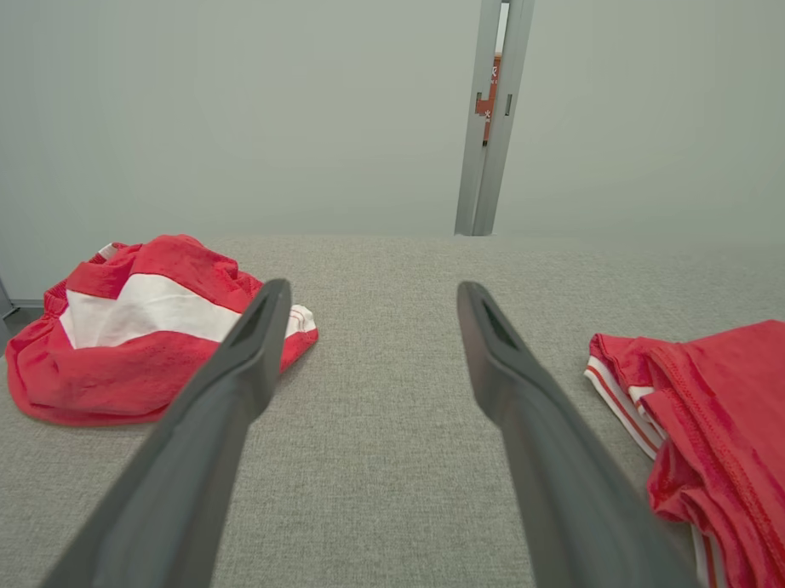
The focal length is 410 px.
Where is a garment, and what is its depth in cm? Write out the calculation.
Pixel: (143, 309)
Edge pixels: (51, 421), (195, 240)
Apparent span = √((195 − 51)² + (421 − 240)²) = 231 px
Actual span ≈ 14.4 cm
Depth = focal length × actual span ÷ apparent span = 410 × 14.4 ÷ 231 = 25.6 cm
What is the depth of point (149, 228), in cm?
80.7
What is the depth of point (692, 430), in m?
0.204
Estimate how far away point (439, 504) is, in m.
0.210
